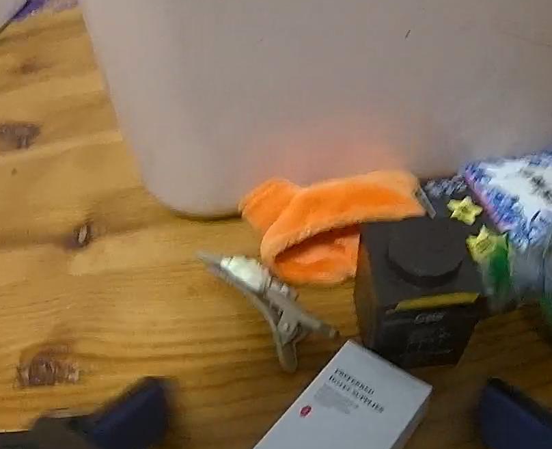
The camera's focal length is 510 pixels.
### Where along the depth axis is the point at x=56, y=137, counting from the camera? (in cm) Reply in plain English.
The z-distance from the camera to the point at x=56, y=137 is 26.5cm.

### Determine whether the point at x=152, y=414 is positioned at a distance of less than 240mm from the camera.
Yes

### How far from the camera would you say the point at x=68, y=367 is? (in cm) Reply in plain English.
Along the camera's viewing axis, the point at x=68, y=367 is 16.7cm out.

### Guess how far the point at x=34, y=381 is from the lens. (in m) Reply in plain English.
The point at x=34, y=381 lies at roughly 0.163m from the camera.

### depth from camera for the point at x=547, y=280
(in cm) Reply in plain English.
Looking through the camera, the point at x=547, y=280 is about 14.9cm away.

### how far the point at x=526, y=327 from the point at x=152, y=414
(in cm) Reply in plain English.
The real-world distance between the point at x=526, y=327 and the point at x=152, y=414 is approximately 13.0cm.

